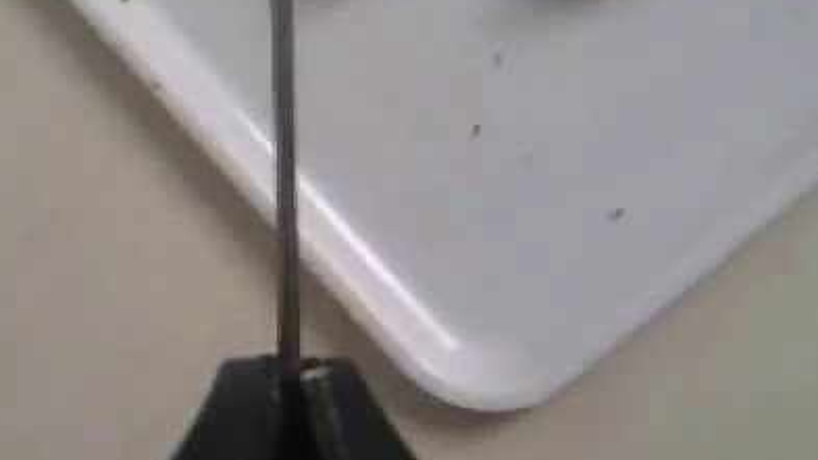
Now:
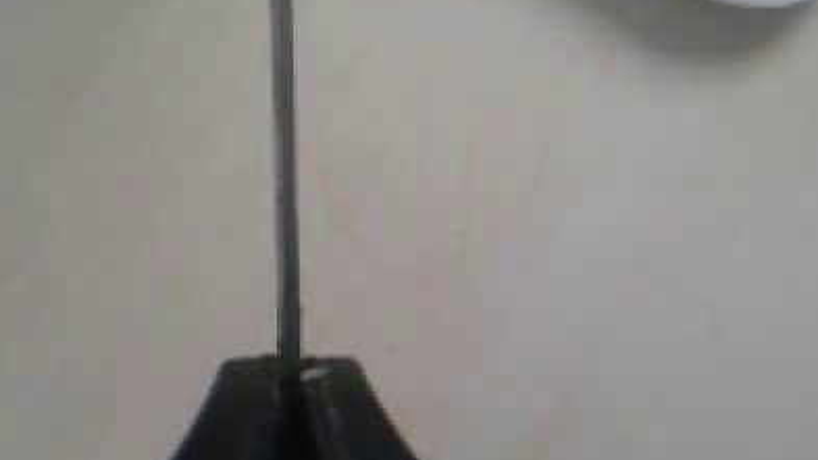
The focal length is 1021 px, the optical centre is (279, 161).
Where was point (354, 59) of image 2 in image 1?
[153, 344]
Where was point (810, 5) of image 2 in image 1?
[512, 414]
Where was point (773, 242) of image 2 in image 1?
out of view
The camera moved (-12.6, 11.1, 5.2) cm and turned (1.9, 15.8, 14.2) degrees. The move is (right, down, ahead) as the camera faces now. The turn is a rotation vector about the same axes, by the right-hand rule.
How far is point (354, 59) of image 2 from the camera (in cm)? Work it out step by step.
In image 1: (153, 344)
Lens distortion: small
Without the rotation = (153, 344) rotated by (-1.9, -15.8, -14.2) degrees = (-91, 457)
Disparity in x = -91 − 354 = -445 px
Pixels from centre = -91 − 279 = -370 px
Depth = (focal length × move right − pixels from centre × move ahead) / disparity = (1021 × (-12.6) − (-370) × 5.2) / (-445) = (-12864.6 − (-1924)) / (-445) = -10940.6 / (-445) = 24.6 cm
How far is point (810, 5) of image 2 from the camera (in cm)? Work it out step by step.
In image 1: (512, 414)
Lens distortion: small
Without the rotation = (512, 414) rotated by (-1.9, -15.8, -14.2) degrees = (287, 412)
Disparity in x = 287 − 810 = -523 px
Pixels from centre = 287 − 279 = 8 px
Depth = (focal length × move right − pixels from centre × move ahead) / disparity = (1021 × (-12.6) − 8 × 5.2) / (-523) = (-12864.6 − 41.6) / (-523) = -12906.2 / (-523) = 24.7 cm
